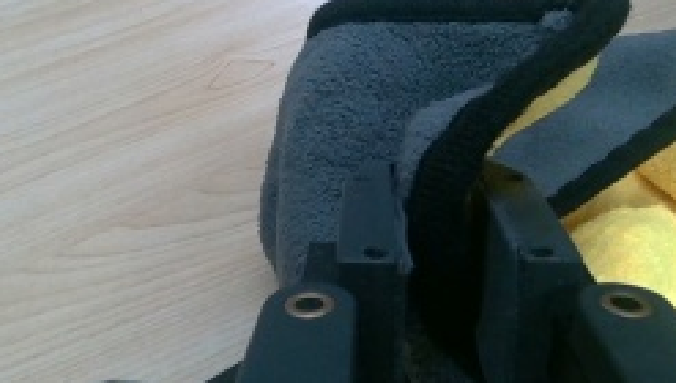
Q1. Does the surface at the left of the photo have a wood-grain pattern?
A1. Yes, it has a light wood-grain pattern.

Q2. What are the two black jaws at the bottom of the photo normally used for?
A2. They are used for gripping and holding objects.

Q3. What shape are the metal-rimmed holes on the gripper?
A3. Round, like rings

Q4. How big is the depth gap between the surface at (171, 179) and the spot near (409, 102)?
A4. Just about 0.114 m.

